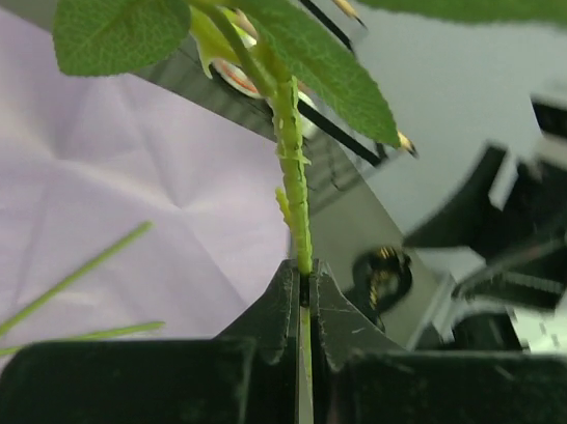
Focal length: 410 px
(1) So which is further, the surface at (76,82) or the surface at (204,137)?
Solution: The surface at (204,137).
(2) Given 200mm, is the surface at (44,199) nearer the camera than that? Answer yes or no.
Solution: No.
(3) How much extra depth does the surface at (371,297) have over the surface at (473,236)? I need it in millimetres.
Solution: Around 253mm.
